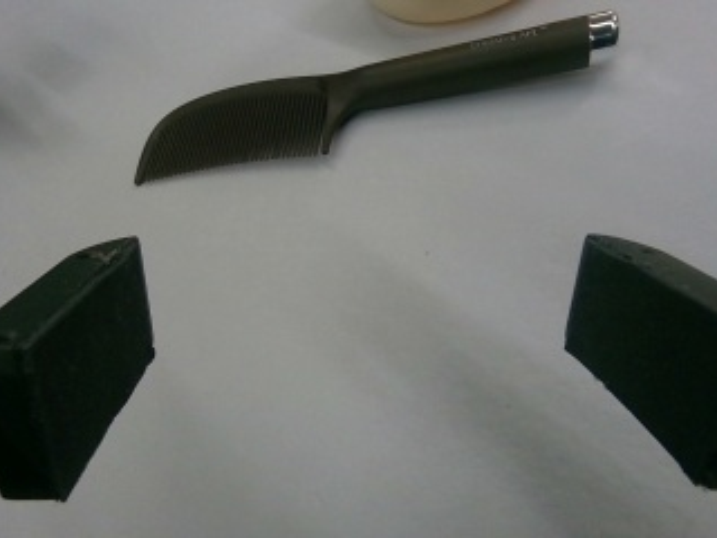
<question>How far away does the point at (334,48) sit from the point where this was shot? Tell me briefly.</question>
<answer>The depth is 252mm.</answer>
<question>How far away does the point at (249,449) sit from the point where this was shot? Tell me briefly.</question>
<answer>The depth is 154mm.</answer>
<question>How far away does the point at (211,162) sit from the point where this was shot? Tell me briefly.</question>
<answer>The depth is 228mm.</answer>
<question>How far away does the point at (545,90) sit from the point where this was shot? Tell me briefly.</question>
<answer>The depth is 201mm.</answer>
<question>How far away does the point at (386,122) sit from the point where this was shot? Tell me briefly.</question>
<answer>The depth is 215mm.</answer>
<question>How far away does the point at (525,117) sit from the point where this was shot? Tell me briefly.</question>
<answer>The depth is 196mm.</answer>
